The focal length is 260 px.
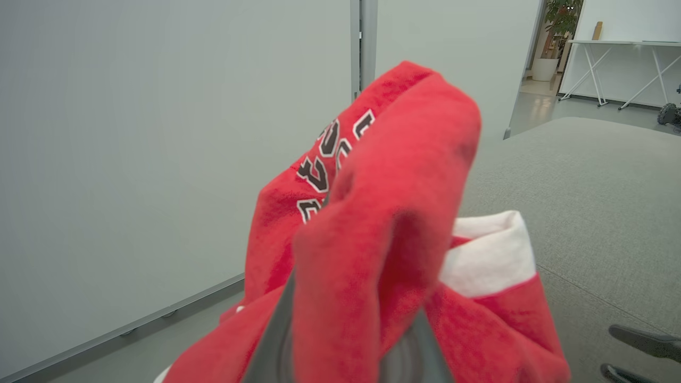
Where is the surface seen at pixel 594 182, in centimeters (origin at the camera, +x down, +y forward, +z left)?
(-0.3, 51.6, -52.2)

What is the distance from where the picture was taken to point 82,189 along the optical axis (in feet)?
1.42

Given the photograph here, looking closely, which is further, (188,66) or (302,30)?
(302,30)

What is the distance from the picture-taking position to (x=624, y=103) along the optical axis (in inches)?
109.49

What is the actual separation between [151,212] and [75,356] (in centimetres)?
41.9

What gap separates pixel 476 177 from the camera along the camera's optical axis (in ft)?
1.80

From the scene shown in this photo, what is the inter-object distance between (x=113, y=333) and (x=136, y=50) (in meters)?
0.60

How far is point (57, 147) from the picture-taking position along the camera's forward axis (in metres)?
0.39

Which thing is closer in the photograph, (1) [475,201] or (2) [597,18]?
(1) [475,201]

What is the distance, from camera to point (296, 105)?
61.2 centimetres

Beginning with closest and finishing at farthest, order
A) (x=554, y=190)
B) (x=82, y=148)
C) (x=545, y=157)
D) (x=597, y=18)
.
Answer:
(x=82, y=148) < (x=554, y=190) < (x=545, y=157) < (x=597, y=18)

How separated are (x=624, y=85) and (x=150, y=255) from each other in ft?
14.39

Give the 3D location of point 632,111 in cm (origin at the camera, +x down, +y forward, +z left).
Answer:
(-79.0, 268.3, -319.6)

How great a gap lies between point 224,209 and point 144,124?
239mm

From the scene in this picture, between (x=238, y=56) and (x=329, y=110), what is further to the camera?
(x=329, y=110)

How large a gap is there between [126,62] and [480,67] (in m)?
1.07

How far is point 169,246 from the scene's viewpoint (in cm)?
56.0

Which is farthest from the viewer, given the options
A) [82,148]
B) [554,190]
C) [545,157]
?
[545,157]

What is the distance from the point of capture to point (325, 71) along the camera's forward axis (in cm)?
62.2

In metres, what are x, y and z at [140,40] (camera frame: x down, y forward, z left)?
(-0.229, 0.400, 0.319)

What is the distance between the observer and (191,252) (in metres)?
0.59

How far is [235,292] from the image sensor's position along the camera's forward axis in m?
0.73

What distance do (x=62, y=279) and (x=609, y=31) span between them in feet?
14.90
